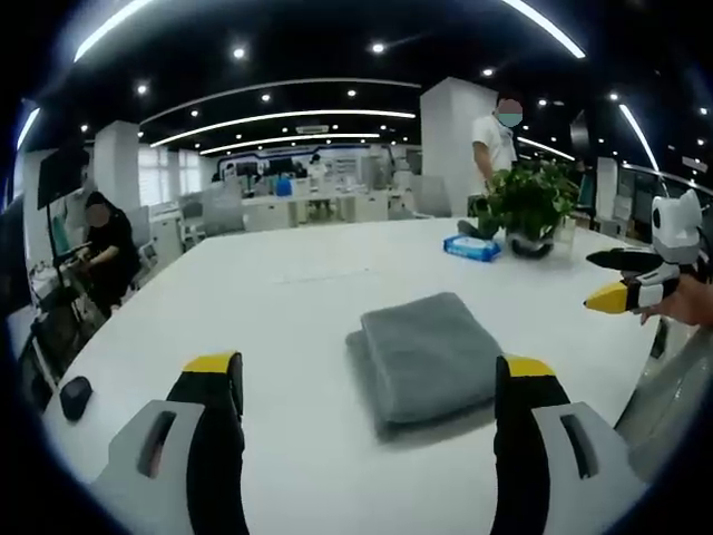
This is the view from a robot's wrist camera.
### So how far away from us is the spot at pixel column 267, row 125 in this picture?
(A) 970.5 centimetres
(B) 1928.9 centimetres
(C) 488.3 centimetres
C

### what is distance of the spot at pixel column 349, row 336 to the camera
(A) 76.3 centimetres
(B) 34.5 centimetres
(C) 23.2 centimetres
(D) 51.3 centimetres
B

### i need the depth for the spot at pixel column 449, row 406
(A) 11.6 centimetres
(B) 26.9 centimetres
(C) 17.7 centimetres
C

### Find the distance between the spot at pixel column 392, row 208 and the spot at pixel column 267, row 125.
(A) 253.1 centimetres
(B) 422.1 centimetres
B

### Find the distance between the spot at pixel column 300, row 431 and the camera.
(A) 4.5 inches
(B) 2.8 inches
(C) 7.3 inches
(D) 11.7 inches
C

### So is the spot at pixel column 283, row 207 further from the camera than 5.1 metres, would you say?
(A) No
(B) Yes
A

